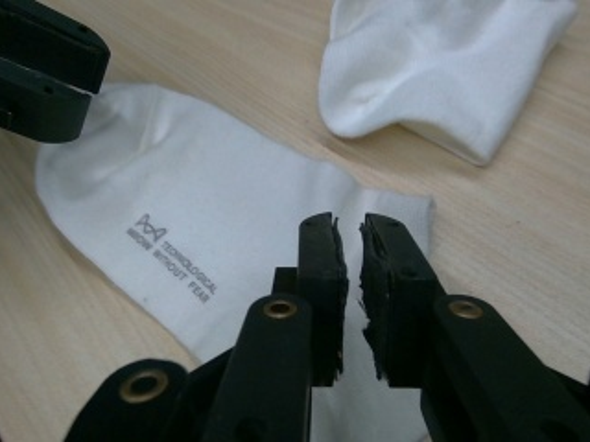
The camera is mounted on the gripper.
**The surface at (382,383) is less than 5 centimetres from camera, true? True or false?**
false

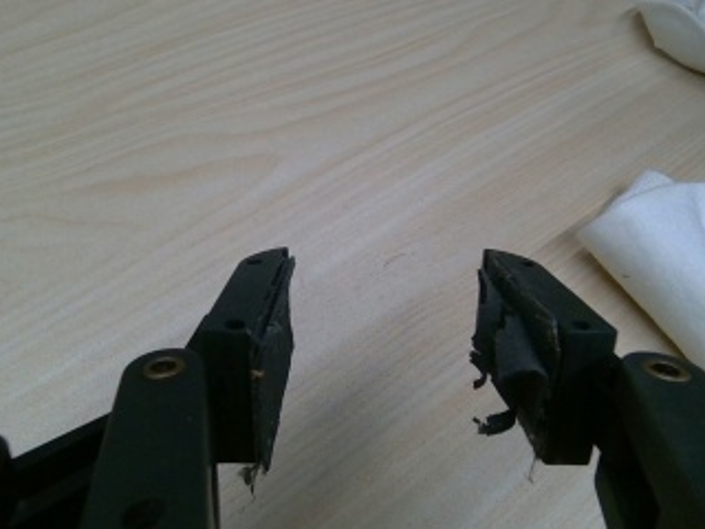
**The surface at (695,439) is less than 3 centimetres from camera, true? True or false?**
false

